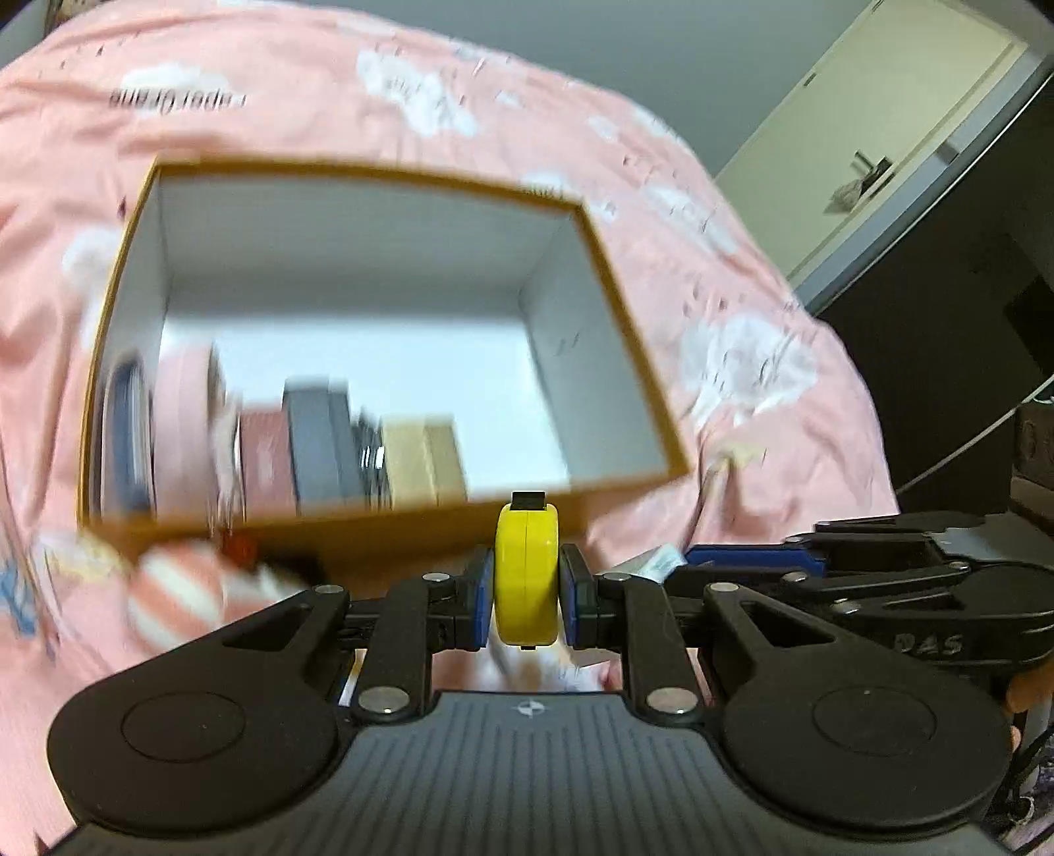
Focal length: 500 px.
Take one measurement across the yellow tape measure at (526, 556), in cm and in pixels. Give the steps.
Physical size ~ 4.4 cm
Opposite edges: (526, 492), (526, 648)
Apparent size = 648 - 492 = 156 px
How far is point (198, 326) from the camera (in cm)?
25.2
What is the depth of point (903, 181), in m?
1.282
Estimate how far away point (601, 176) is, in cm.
70.1
